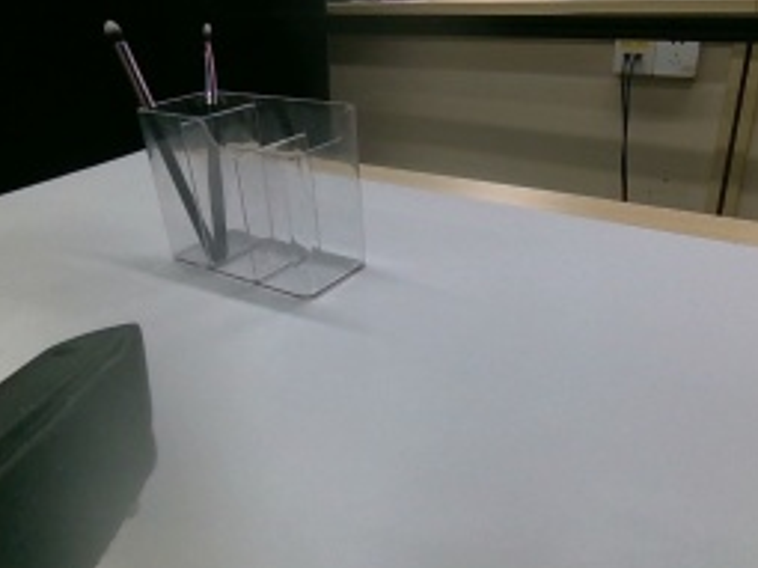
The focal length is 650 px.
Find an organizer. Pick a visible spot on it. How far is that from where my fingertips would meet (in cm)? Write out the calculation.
Where the fingertips would meet: pixel (457, 339), depth ≈ 11.2 cm
Organizer: pixel (260, 194), depth ≈ 35.5 cm
Forward = object depth - fingertip depth = 35.5 - 11.2 = 24.3 cm
Right of the fingertips ≈ -8.9 cm
Down from the fingertips ≈ -6.5 cm
Distance = √(forward² + right² + down²) = √(24.3² + (-8.9)² + (-6.5)²) = 26.7 cm
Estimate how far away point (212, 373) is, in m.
0.31
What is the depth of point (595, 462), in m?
0.24
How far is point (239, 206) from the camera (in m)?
0.37
